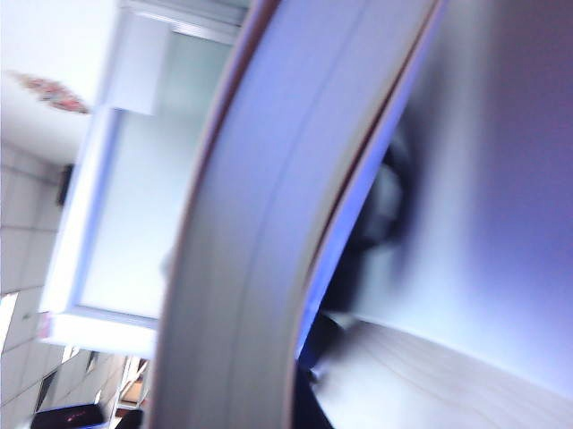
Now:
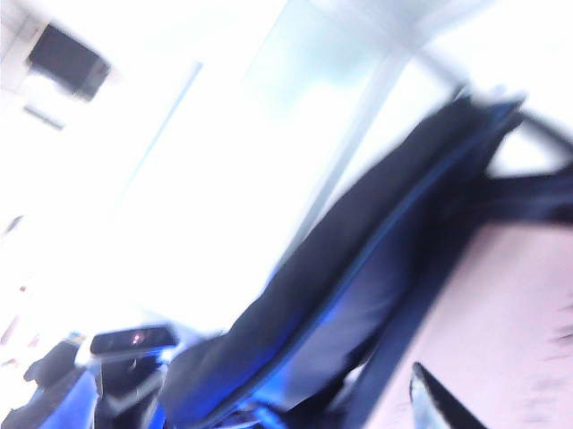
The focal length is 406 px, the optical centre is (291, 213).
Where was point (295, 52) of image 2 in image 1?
[199, 79]
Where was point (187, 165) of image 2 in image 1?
[140, 193]
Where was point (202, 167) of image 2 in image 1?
[153, 190]
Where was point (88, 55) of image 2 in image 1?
hidden
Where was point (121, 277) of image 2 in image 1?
[114, 298]
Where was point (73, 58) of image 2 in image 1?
hidden
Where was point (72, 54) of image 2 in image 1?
hidden
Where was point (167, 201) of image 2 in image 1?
[133, 225]
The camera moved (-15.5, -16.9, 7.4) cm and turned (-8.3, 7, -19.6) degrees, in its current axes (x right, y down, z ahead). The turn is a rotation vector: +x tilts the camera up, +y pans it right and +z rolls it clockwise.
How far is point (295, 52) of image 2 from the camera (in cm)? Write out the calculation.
Match in image 1: (199, 79)
Lens distortion: small
Without the rotation = (199, 79) rotated by (8.3, -7, 19.6) degrees = (205, -29)
Shift in x = 205 - 295 = -90 px
Pixels from centre = 205 - 291 = -86 px
Depth = (focal length · move right - pixels from centre · move ahead) / shift = (406 · (-15.5) - (-86) · 7.4) / (-90) = (-6293 - (-636.4)) / (-90) = -5656.6 / (-90) = 62.9 cm
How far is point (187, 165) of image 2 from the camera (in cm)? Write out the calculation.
Match in image 1: (140, 193)
Lens distortion: small
Without the rotation = (140, 193) rotated by (8.3, -7, 19.6) degrees = (104, 68)
Shift in y = 68 - 165 = -97 px
Pixels from centre = 68 - 213 = -145 px
Depth = (focal length · move down - pixels from centre · move ahead) / shift = (406 · (-16.9) - (-145) · 7.4) / (-97) = (-6861.4 - (-1073)) / (-97) = -5788.4 / (-97) = 59.7 cm
